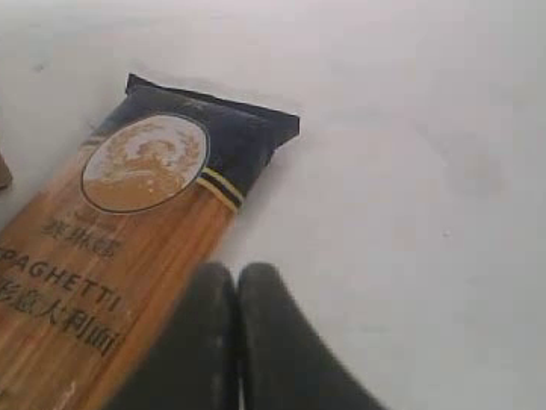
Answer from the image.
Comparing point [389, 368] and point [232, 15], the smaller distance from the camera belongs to point [389, 368].
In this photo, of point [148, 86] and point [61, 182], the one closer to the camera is point [61, 182].
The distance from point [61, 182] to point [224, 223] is 7.7 centimetres.
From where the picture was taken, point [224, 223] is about 33.9 centimetres away.
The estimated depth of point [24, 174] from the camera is 37.6 centimetres.
